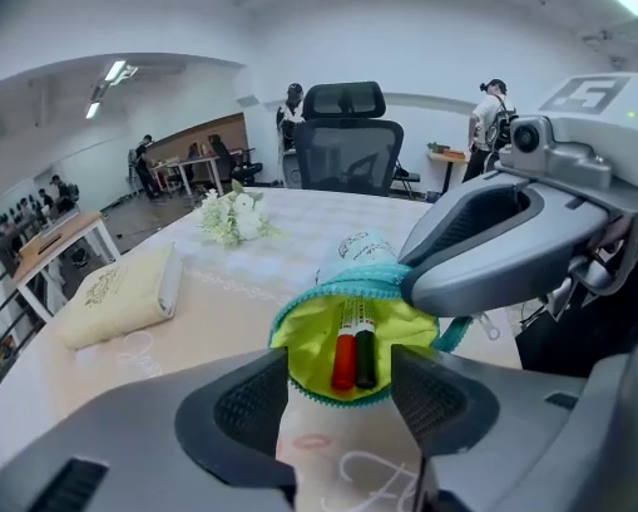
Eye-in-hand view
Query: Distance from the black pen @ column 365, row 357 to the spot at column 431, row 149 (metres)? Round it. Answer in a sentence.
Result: The distance from the spot at column 431, row 149 to the black pen @ column 365, row 357 is 3.1 m.
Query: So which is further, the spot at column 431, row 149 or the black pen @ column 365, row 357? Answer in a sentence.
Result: As for the spot at column 431, row 149 and the black pen @ column 365, row 357, the farther away is the spot at column 431, row 149.
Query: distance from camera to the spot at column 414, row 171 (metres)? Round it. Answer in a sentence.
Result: Along the camera's viewing axis, the spot at column 414, row 171 is 2.6 m out.
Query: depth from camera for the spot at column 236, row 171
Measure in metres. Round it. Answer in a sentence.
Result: In camera coordinates, the spot at column 236, row 171 has a depth of 3.1 m.
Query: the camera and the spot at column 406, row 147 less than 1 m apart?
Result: No.
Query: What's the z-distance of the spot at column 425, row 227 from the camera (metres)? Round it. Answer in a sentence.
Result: The distance between the lens and the spot at column 425, row 227 is 0.1 m.
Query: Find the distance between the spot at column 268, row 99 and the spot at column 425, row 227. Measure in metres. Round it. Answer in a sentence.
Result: Measured point to point, the spot at column 268, row 99 and the spot at column 425, row 227 are 3.9 m apart.
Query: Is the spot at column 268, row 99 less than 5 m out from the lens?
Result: Yes.
